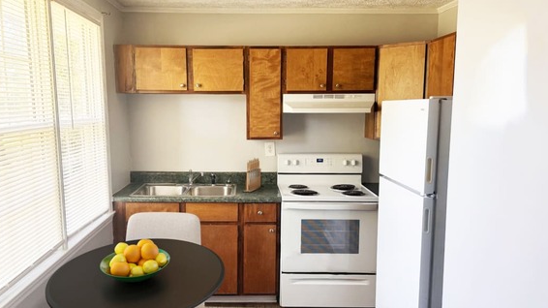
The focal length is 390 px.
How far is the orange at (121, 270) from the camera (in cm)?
156.5
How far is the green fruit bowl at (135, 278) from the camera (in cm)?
160.5
